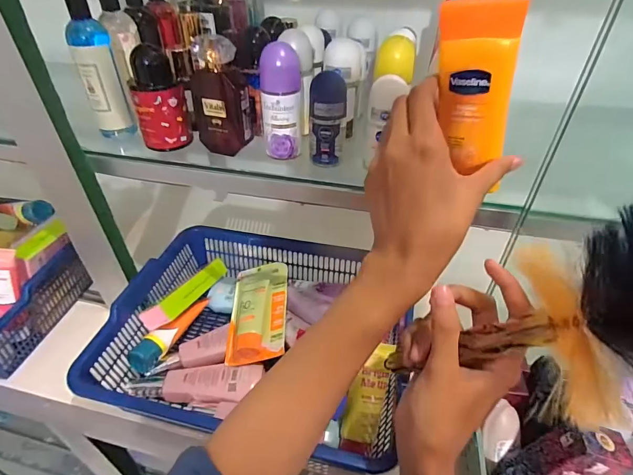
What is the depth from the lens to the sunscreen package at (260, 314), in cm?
49.5
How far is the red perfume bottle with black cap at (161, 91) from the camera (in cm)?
39.3
